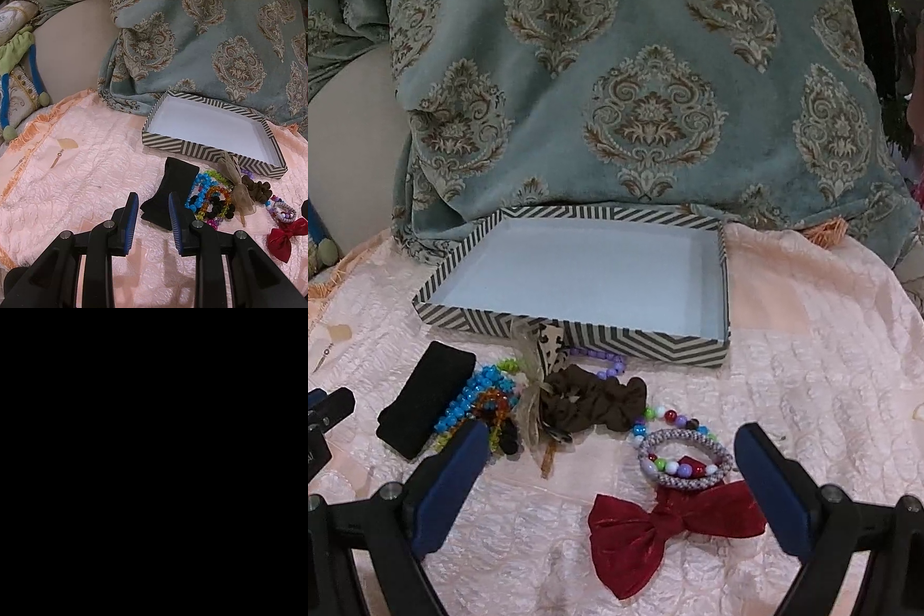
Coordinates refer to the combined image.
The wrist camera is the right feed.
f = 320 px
What's the z-distance of the red bow at [663, 525] from the camera?
(A) 15 cm (B) 37 cm (C) 24 cm

(A)

What's the z-distance of the surface at [607, 279] from the camera?
(A) 24 cm (B) 37 cm

(B)

What's the z-distance of the surface at [800, 120] from the camera?
(A) 37 cm (B) 76 cm

(A)

What's the z-distance of the surface at [714, 585] from the camera?
(A) 13 cm (B) 6 cm

(A)

What's the z-distance of the surface at [348, 292] from the camera?
(A) 23 cm (B) 40 cm

(B)

What's the z-distance of the teal patterned blanket at [649, 96] from the camera?
(A) 40 cm (B) 81 cm

(A)

Would the surface at [808, 194] be farther from the viewpoint than the surface at [439, 358]?
(A) No (B) Yes

(B)

Is the brown scrunchie at [595, 400] less than 50 cm out from the lens?
(A) Yes (B) No

(A)

